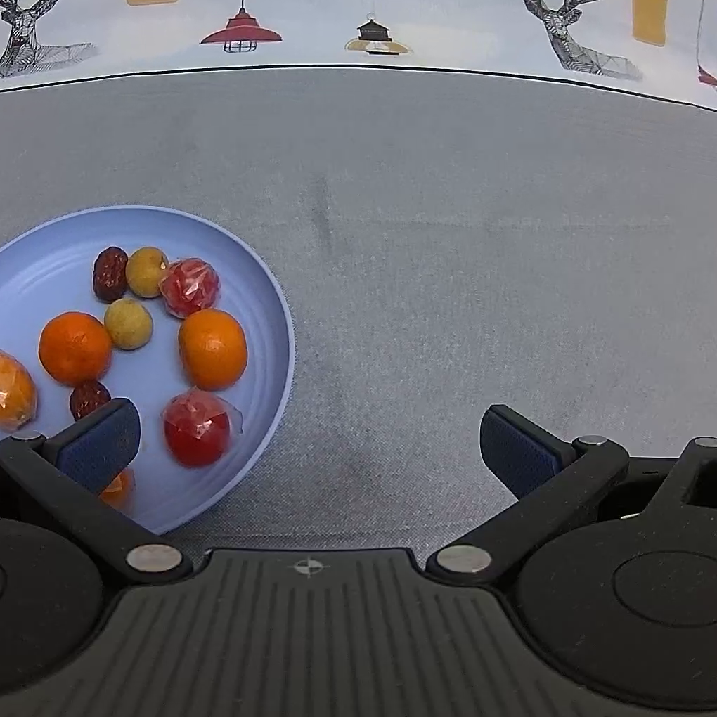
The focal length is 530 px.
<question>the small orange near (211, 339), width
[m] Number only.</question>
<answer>0.032</answer>
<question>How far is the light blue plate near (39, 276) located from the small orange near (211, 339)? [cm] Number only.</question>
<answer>13.1</answer>
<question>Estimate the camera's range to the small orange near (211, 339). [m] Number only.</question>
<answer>0.238</answer>
